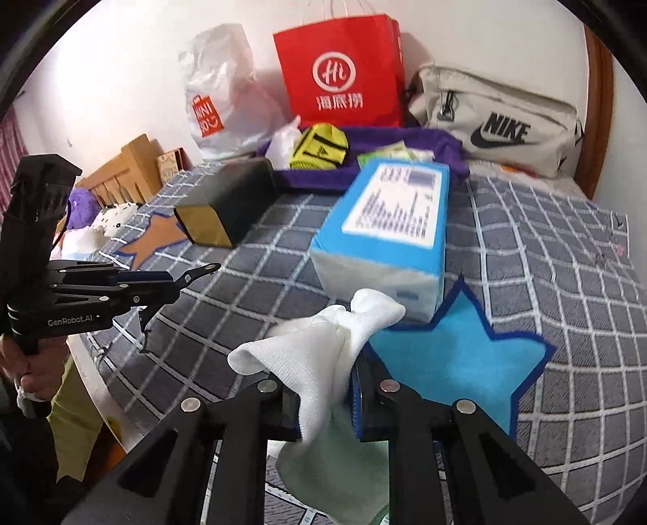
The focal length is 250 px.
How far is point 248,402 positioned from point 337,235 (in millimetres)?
125

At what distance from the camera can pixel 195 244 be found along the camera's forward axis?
0.29 metres

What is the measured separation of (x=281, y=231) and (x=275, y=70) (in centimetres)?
50.1

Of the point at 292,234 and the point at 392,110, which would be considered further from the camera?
the point at 392,110

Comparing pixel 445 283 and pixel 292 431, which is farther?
pixel 445 283

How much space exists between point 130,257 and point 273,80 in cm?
52.6

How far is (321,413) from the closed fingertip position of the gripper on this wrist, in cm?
5.3

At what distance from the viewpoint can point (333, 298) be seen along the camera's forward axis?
0.658 feet

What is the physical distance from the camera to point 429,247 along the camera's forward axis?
14.8 centimetres

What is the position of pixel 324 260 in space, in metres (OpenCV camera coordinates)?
(-0.003, -0.010, 0.170)

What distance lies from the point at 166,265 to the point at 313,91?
416mm

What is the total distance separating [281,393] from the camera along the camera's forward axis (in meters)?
0.08

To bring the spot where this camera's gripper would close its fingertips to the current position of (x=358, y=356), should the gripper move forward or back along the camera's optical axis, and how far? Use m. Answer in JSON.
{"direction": "back", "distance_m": 0.029}

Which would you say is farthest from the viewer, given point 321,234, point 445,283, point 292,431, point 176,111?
point 176,111

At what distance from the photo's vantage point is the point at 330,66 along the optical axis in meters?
0.35

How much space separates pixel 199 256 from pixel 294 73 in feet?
1.33

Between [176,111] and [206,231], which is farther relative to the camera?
[176,111]

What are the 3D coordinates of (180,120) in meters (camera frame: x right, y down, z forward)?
(-0.521, -0.545, 0.641)

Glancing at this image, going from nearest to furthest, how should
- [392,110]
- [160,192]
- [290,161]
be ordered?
[290,161]
[392,110]
[160,192]

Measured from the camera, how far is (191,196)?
0.844ft

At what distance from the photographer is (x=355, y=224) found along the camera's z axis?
0.566 ft

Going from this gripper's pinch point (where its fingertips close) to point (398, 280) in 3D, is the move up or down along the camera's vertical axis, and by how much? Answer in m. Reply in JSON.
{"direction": "up", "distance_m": 0.033}

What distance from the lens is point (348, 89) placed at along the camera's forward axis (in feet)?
1.22

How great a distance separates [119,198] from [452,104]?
1.59m

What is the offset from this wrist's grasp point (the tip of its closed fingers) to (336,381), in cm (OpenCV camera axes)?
(0.2, 0.6, -3.5)

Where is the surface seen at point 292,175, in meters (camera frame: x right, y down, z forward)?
(-0.047, -0.132, 0.312)

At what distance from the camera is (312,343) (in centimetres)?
9.4
